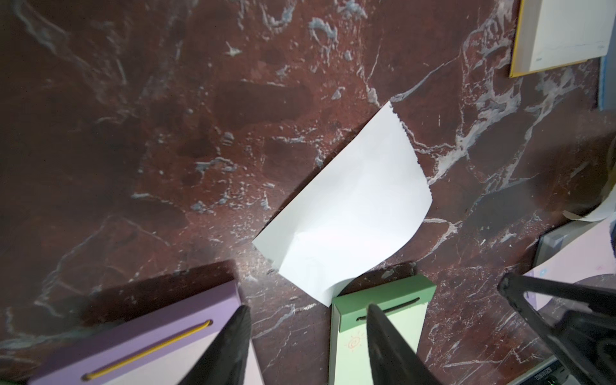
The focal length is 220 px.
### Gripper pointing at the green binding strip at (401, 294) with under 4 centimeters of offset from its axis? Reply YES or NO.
NO

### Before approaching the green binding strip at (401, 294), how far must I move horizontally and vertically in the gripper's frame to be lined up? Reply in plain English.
The gripper should go 7.7 centimeters right and 6.2 centimeters down.

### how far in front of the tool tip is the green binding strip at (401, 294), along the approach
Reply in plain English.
Roughly 5.9 centimeters.

